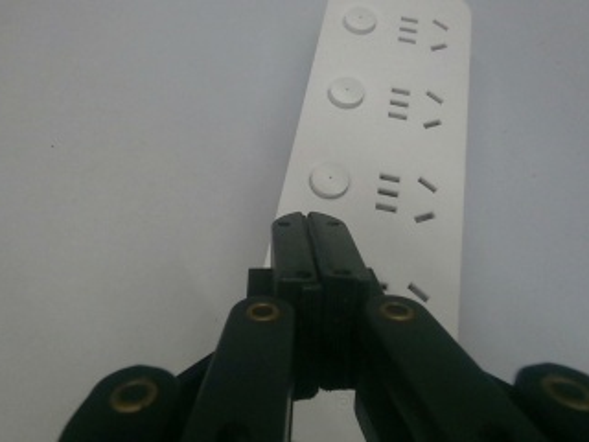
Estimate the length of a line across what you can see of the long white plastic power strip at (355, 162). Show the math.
True size ≈ 6.6 cm
Opposite edges: (292, 160), (464, 167)
Size in the image = sqrt((464 - 292)^2 + (167 - 160)^2) = 172 px
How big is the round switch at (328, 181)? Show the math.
True size ≈ 1.4 cm
Opposite edges: (310, 181), (348, 181)
Size in the image = 348 - 310 = 38 px
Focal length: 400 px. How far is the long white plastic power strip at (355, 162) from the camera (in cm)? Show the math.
Depth = focal length * true size / size in the image = 400 * 6.6 / 172 = 15.3 cm
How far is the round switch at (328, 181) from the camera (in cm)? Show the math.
Depth = focal length * true size / size in the image = 400 * 1.4 / 38 = 14.7 cm
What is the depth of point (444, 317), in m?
0.129
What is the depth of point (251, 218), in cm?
17.7
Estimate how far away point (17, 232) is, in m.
0.173
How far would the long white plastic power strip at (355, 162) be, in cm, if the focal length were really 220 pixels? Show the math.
Depth = focal length * true size / size in the image = 220 * 6.6 / 172 = 8.4 cm
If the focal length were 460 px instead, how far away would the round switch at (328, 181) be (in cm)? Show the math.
Depth = focal length * true size / size in the image = 460 * 1.4 / 38 = 16.9 cm
